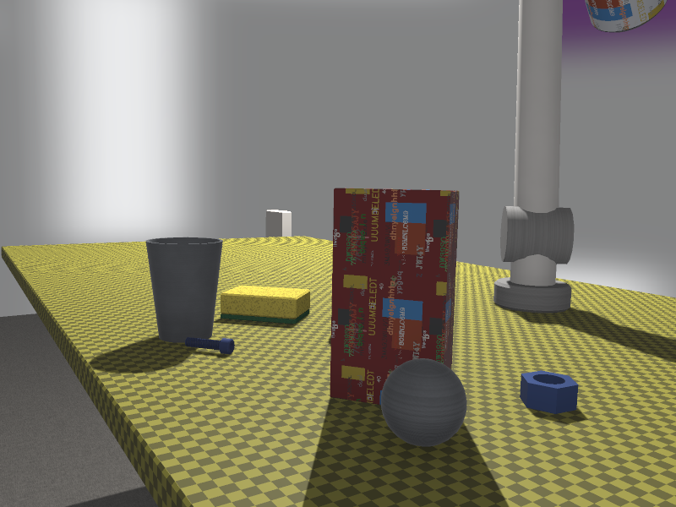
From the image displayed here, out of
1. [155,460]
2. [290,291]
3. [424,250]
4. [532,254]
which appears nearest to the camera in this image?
[155,460]

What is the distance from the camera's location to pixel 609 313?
0.82m

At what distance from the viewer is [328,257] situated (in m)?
1.41

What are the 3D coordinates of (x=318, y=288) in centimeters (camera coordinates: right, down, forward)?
(-3.2, 5.8, 97.8)

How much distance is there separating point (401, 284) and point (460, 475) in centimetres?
14.6

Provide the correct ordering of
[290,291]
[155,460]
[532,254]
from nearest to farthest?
[155,460], [290,291], [532,254]

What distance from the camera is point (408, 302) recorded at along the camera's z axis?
44.5cm

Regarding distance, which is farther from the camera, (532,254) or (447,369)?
(532,254)

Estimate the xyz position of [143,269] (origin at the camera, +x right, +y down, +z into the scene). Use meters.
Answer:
(-0.379, 0.032, 1.144)

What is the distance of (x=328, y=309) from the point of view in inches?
32.01

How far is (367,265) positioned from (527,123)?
0.51m

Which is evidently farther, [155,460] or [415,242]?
[415,242]

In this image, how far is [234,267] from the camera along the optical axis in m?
1.20

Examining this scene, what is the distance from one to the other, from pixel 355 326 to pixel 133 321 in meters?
0.37

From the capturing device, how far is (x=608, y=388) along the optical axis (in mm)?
512

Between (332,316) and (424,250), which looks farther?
(332,316)

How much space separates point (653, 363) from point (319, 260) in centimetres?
83.7

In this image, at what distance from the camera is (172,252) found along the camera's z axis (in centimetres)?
60.7

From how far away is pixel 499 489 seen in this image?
1.102 feet

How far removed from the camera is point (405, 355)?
1.477ft

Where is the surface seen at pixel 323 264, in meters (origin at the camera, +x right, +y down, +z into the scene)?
(-0.032, 0.023, 1.284)

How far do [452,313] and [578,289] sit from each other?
25.38 inches

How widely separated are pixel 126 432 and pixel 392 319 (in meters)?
0.21
